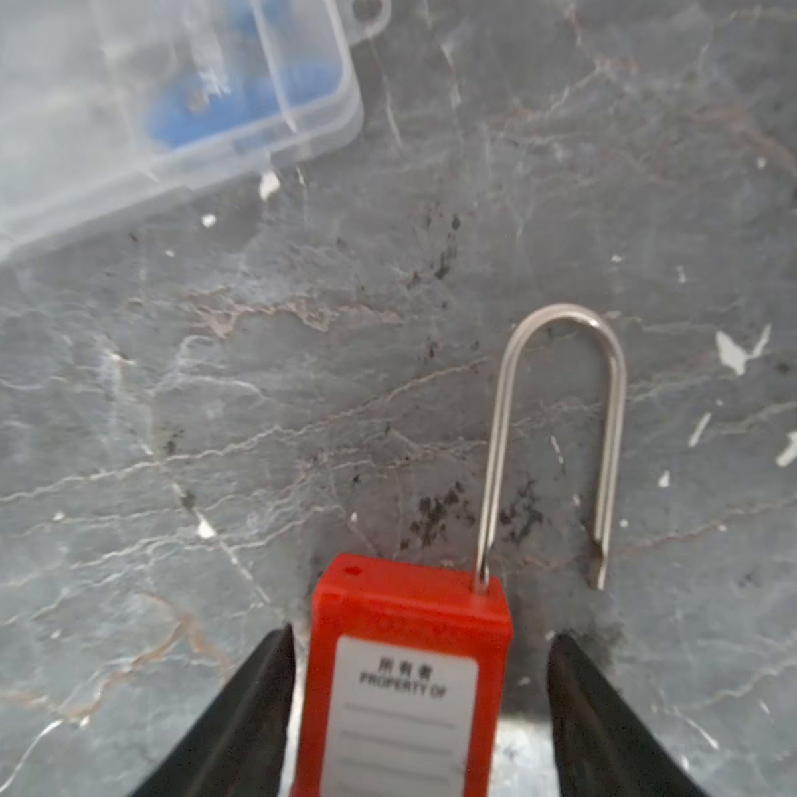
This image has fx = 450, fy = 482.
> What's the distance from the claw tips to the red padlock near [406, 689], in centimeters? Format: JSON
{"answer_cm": 0.8}
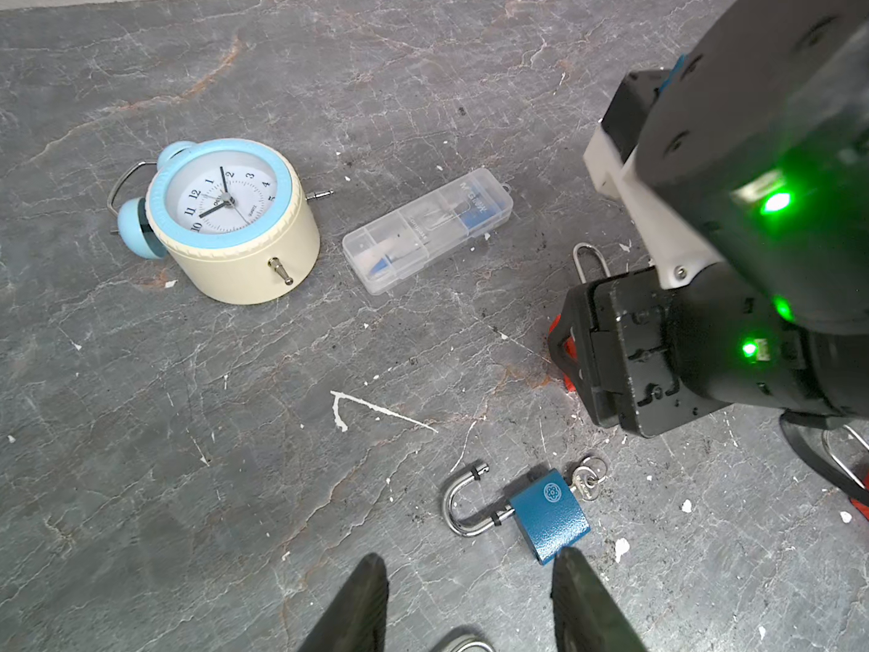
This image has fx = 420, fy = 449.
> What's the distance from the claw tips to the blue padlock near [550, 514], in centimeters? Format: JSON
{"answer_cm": 15.2}
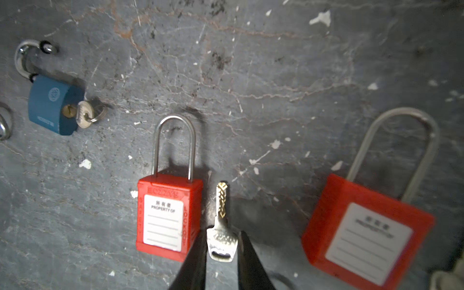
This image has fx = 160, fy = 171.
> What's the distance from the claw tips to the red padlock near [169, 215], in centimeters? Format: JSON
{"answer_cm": 3.4}
